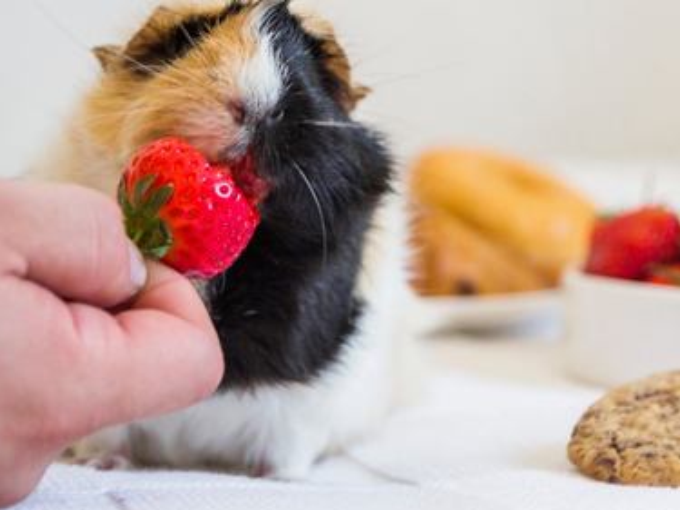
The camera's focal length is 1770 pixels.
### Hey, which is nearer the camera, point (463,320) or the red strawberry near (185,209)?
The red strawberry near (185,209).

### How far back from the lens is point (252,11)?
40.3 centimeters.

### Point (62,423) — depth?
35.5 centimeters.

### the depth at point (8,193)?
34.9 centimeters.

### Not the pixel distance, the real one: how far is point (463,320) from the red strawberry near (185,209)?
34.5 centimeters.

